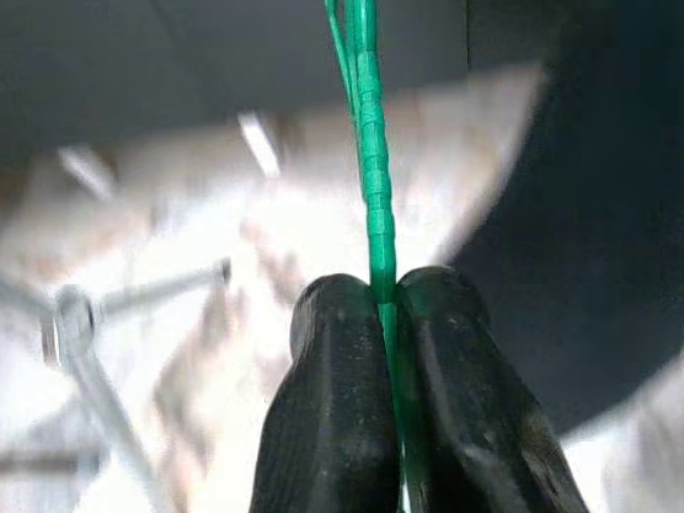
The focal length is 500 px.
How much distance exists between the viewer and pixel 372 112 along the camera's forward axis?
0.306 feet

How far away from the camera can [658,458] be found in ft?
1.935

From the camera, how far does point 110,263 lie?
3.115ft

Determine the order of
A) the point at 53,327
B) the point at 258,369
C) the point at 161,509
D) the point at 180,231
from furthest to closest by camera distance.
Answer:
the point at 180,231
the point at 258,369
the point at 161,509
the point at 53,327

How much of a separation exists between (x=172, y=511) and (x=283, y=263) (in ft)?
1.323

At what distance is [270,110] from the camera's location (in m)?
0.780

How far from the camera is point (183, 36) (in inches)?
25.41

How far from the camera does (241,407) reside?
76.3 cm

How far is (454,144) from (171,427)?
2.180 ft

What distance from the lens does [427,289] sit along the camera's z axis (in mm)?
80

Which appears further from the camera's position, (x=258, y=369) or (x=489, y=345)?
(x=258, y=369)

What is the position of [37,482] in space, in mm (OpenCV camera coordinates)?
(-482, 359, 787)

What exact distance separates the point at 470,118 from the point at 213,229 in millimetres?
510

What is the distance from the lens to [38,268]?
3.221 ft

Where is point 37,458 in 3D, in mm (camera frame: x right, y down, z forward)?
(-493, 327, 804)

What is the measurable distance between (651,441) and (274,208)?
2.201ft

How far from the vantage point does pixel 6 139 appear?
868 mm

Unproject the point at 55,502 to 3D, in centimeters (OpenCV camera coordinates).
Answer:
(-44.1, 38.0, 76.5)

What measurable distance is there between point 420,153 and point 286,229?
0.900 feet

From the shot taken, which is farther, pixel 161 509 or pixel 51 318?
pixel 161 509

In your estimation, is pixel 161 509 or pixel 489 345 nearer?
pixel 489 345

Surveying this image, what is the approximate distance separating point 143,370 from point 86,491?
19.4 centimetres

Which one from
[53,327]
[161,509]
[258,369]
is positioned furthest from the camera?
[258,369]
